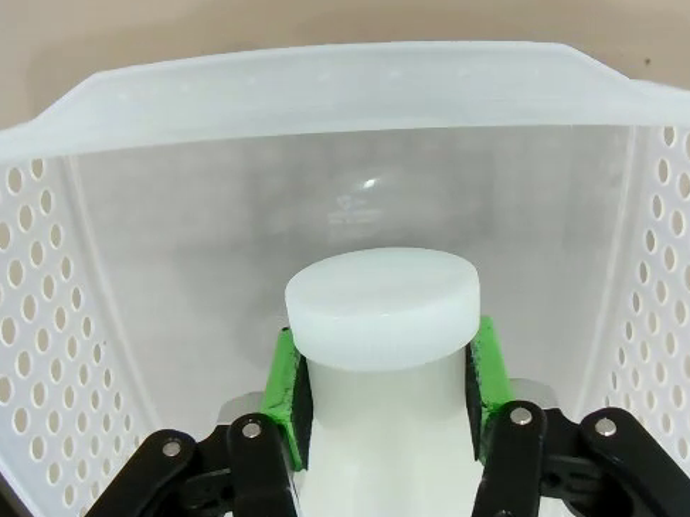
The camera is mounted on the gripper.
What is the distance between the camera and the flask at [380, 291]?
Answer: 5.1 inches, roughly.
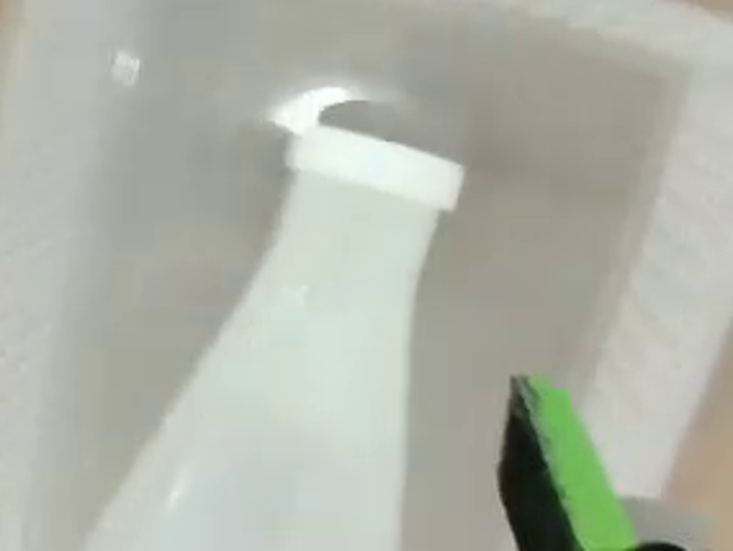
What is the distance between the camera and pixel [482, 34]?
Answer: 11.9 inches, roughly.
